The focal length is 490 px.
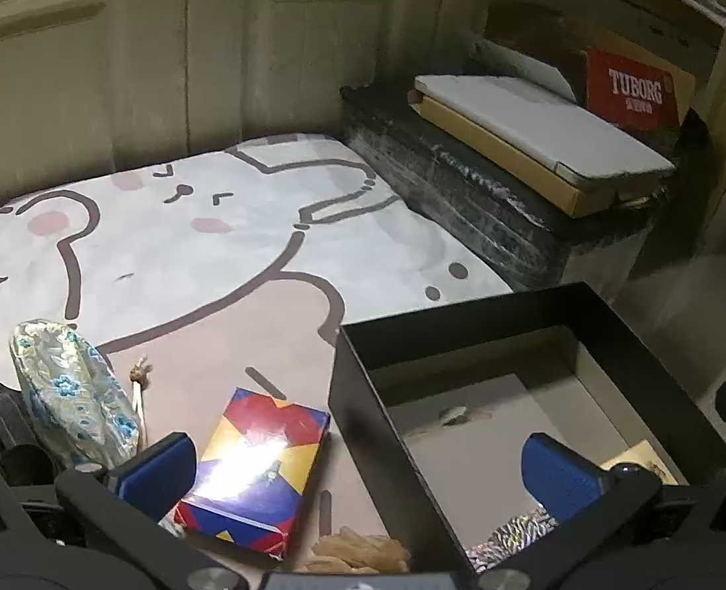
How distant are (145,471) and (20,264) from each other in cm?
38.0

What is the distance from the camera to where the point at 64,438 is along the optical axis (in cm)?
20.1

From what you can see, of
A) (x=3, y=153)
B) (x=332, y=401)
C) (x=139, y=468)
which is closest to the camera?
(x=139, y=468)

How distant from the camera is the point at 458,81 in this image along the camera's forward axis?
52.8 centimetres

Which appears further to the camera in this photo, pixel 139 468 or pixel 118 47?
pixel 118 47

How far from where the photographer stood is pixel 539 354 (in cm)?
36.5

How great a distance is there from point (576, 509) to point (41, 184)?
1.930 ft

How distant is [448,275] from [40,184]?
463 mm

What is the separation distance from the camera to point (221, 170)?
1.718 ft

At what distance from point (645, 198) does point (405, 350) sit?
0.304 meters

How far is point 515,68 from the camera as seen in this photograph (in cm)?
58.7

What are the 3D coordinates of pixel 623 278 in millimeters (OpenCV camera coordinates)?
(315, -24, 537)

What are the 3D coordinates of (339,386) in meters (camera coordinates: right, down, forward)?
(-0.014, 0.053, 0.281)

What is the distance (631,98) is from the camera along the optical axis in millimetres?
610

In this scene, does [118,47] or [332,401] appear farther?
[118,47]

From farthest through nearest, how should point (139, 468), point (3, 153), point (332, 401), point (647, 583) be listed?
point (3, 153) > point (332, 401) > point (139, 468) > point (647, 583)

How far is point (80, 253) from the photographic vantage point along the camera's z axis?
39.2 cm

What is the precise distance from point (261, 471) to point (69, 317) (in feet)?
0.686

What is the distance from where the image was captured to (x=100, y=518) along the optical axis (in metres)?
0.069

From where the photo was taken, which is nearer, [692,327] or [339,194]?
[339,194]

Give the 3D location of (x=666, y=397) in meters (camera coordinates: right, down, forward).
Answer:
(0.204, 0.066, 0.280)

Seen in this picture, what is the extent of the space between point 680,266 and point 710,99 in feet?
1.182

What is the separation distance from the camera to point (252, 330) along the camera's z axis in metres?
0.352
